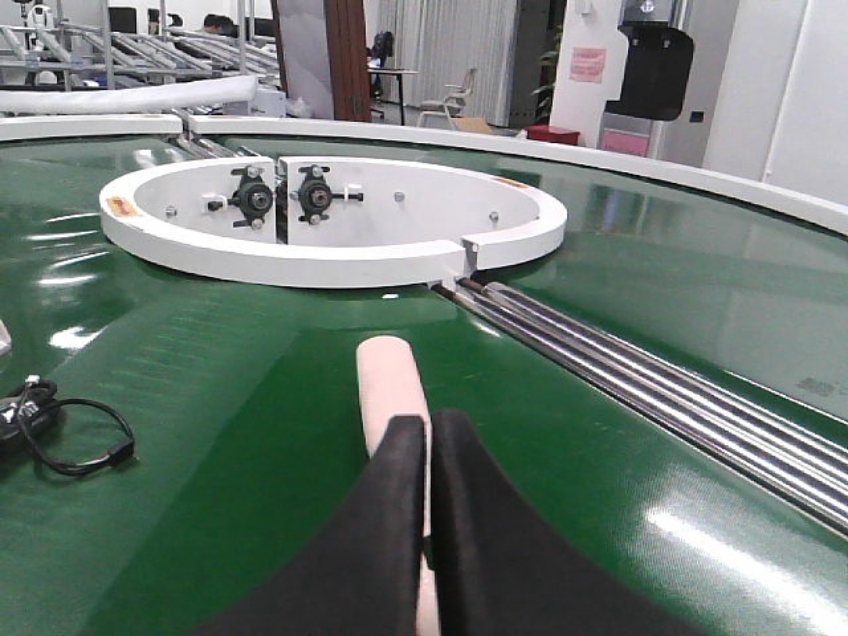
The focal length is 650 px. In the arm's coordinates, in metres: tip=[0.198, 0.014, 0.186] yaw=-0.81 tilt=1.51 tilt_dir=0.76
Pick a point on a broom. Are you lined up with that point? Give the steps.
Broom: pixel (392, 383)
Spot straight below the gripper: below the picture
Error right in the picture ≈ -0.005 m
Error up in the picture ≈ 0.242 m
Picture right, in the arm's axes = (cos(yaw), sin(yaw)) = (cos(-0.81), sin(-0.81)) = (0.689, -0.724)
Picture up, in the arm's axes = (-sin(yaw), cos(yaw)) = (0.724, 0.689)
Move = error right × picture right + error up × picture up = -0.005 × (0.689, -0.724) + 0.242 × (0.724, 0.689) = (0.172, 0.170) m
New position = tip + move = (0.198, 0.014) + (0.172, 0.170) = (0.370, 0.184) m
Length of the move = √(0.172² + 0.170²) = 0.242 m
Lined up (within 0.02 m)? 0.242 ≥ 0.02, so no
